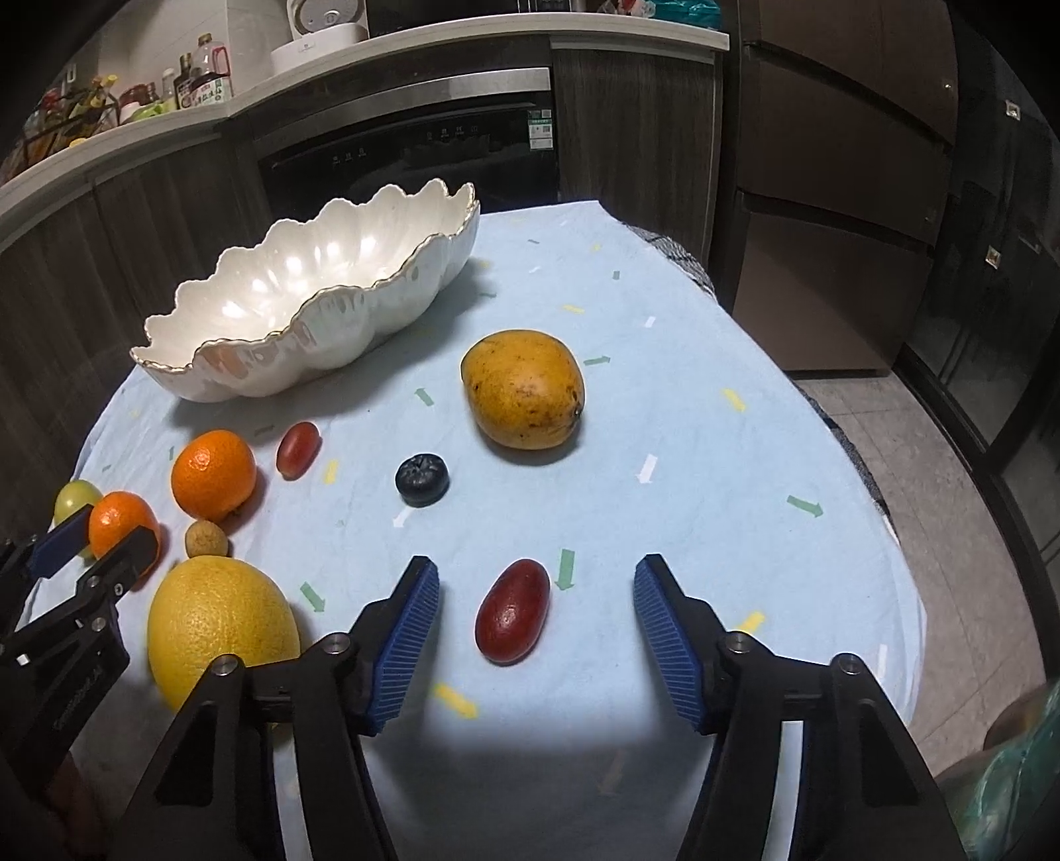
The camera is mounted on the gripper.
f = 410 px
If both were moved onto an empty tray, which would take up less of its surface, the blueberry or the mango? The blueberry
If a gripper can open just wide enough to grasp the mango, can it open wide enough to grasp the blueberry? Yes
